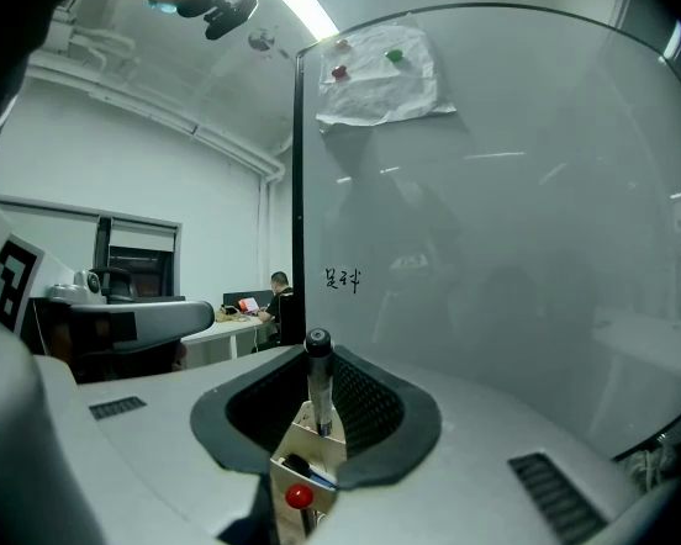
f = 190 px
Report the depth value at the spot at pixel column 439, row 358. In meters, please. About 0.20 metres
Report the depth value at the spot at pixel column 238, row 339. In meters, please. About 2.03 metres
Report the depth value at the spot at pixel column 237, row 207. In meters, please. About 2.23 metres
